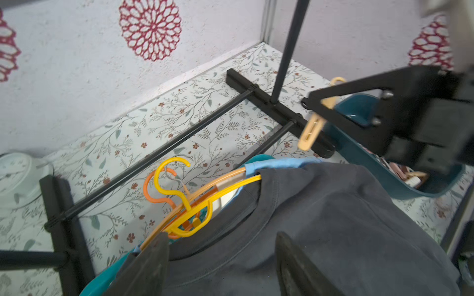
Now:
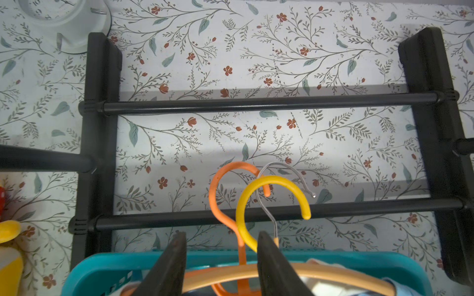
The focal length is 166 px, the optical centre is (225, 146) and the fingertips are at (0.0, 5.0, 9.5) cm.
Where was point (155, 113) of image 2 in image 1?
[106, 196]
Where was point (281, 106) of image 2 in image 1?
[181, 140]
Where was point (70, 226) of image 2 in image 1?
out of view
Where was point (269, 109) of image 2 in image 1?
[177, 146]
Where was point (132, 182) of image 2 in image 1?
[107, 255]
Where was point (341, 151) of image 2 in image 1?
[230, 140]
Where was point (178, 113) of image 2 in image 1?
[122, 185]
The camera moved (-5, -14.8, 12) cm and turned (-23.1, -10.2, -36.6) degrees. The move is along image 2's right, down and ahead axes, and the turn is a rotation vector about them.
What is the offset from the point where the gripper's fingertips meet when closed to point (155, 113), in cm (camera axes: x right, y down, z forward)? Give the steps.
Match in image 1: (106, 196)
Lens distortion: small, but non-square pixels can throw off triangulation
Depth ~ 26.0 cm
Right of the camera ~ -10.9 cm
Down from the camera ~ -4.8 cm
From the fingertips = (right, down, depth) - fingertips = (-10.9, -4.8, 26.0) - (0.0, 5.0, 9.5) = (-10.9, -9.8, 16.5) cm
Between the fingers? no
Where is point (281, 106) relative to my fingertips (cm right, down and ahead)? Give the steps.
Match in image 1: (181, 140)
Lens distortion: small
Without the rotation = (181, 140) rotated by (23.1, 10.2, 36.6) degrees = (242, 54)
Parallax in y = 54 - 106 = -52 px
Pixels from centre = 54 - 146 = -92 px
Depth = (focal length * move down - pixels from centre * move ahead) / parallax = (166 * (-14.8) - (-92) * 12) / (-52) = (-2456.8 - (-1104)) / (-52) = -1352.8 / (-52) = 26.0 cm
Right of the camera ~ 8.7 cm
Down from the camera ~ -6.0 cm
From the fingertips = (right, down, depth) - fingertips = (8.7, -6.0, 26.0) - (0.0, 5.0, 9.5) = (8.7, -11.0, 16.5) cm
Between the fingers? no
